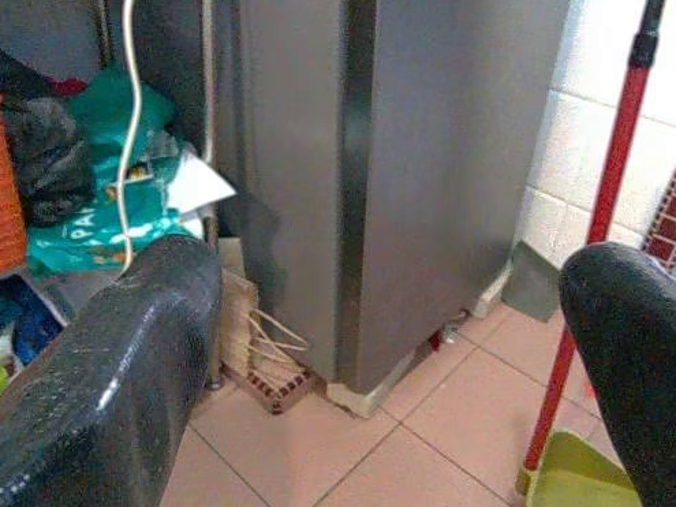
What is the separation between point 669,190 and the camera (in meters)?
1.103

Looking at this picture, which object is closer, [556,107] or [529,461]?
[529,461]

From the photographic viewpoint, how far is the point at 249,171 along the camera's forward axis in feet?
3.078

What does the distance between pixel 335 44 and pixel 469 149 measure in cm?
35.5

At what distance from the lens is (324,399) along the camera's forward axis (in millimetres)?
1103

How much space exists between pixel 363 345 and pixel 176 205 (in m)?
0.393

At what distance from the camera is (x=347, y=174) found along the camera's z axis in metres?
0.782

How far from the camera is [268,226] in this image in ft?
3.167

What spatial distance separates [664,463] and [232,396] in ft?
3.574

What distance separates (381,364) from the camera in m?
1.049

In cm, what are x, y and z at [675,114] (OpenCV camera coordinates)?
(65.9, -27.2, 105.5)

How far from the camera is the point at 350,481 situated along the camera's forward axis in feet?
3.188

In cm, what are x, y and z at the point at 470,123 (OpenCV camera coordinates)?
(22.1, -21.6, 91.3)

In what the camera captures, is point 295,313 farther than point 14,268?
Yes

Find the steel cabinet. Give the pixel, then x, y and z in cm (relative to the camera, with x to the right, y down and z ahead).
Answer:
[459,122], at (19.6, -21.1, 88.4)

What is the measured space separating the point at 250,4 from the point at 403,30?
8.99 inches

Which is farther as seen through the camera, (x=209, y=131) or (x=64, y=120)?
(x=209, y=131)

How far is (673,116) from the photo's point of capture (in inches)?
41.68
